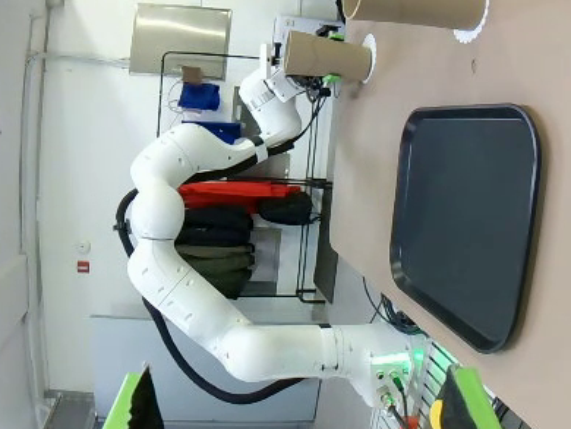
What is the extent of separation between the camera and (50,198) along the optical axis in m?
4.203

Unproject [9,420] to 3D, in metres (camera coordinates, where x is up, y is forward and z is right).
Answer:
(-1.580, 3.499, -2.147)

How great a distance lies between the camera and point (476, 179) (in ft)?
1.926

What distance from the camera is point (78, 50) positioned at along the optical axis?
13.330ft

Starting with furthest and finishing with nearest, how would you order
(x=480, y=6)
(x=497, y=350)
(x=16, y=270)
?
(x=16, y=270) → (x=480, y=6) → (x=497, y=350)

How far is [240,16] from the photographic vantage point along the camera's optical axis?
419.9 centimetres

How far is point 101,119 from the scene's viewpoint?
4.165 metres

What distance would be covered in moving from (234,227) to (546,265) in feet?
12.306

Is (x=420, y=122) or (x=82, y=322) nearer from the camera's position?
(x=420, y=122)

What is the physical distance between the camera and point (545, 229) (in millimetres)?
461

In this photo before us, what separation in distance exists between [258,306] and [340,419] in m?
1.145

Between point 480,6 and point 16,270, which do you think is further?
point 16,270

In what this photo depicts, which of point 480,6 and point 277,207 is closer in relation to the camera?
point 480,6

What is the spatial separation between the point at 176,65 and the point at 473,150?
3.923m

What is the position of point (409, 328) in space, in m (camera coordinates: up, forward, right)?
(-0.226, 1.016, 0.246)

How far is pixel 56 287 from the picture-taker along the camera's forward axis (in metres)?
4.323

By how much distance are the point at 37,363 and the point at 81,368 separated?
434mm

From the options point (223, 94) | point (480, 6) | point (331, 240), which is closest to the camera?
point (480, 6)

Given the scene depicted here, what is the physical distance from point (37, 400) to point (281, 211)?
2.759 metres

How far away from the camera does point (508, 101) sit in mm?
527

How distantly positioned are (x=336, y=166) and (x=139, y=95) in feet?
11.084

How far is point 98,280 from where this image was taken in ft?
14.294

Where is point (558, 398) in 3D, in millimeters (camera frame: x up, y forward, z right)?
(-164, 412, 246)
